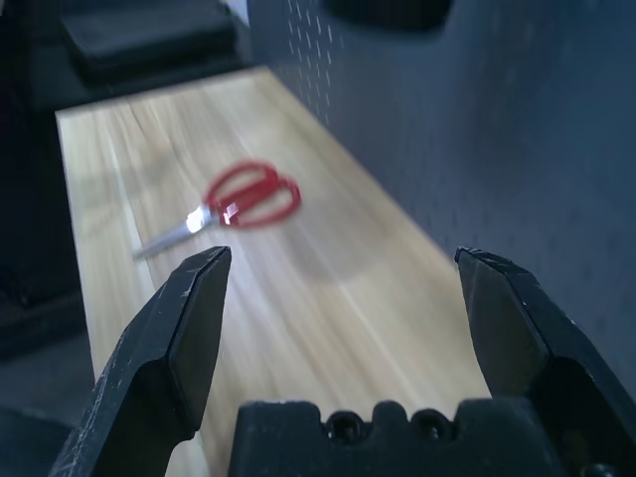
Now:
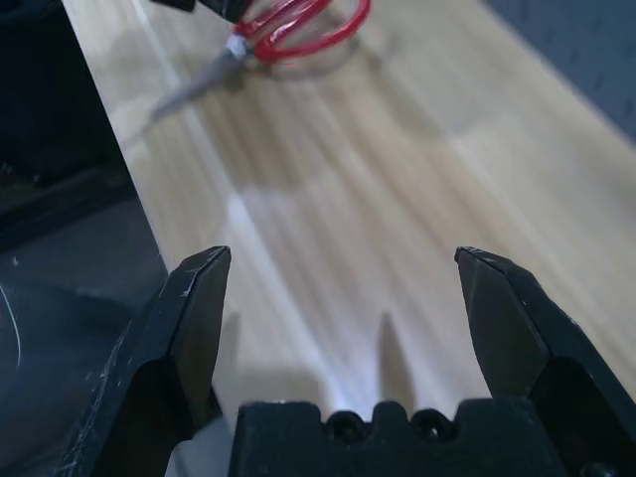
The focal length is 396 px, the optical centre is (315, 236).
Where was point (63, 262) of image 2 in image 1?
[29, 385]
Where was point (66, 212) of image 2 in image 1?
[44, 334]
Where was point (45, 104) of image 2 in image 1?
[47, 237]
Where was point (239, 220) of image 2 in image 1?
hidden
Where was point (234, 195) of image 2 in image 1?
hidden
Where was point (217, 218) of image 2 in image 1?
hidden
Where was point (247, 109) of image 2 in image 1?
hidden
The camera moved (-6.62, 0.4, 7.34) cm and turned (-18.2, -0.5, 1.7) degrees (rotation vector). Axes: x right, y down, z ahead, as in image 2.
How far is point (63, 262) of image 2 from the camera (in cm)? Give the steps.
Same point in image 1: (29, 385)
Lens distortion: small
Without the rotation = (29, 385) rotated by (18.2, 0.5, -1.7) degrees = (55, 260)
Disparity in x = 55 - 63 = -8 px, too small to triangulate
Estimated depth ≈ 83.4 cm
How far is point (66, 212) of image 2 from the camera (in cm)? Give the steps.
Same point in image 1: (44, 334)
Lens distortion: small
Without the rotation = (44, 334) rotated by (18.2, 0.5, -1.7) degrees = (58, 214)
Disparity in x = 58 - 66 = -8 px, too small to triangulate
Estimated depth ≈ 81.7 cm
